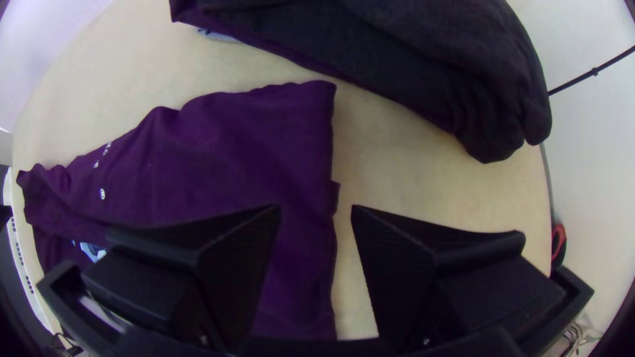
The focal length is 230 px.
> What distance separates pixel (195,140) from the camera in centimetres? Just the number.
17
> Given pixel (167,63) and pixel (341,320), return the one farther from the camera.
pixel (167,63)
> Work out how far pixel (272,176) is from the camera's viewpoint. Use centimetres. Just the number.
17
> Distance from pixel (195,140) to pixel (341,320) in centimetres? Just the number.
21
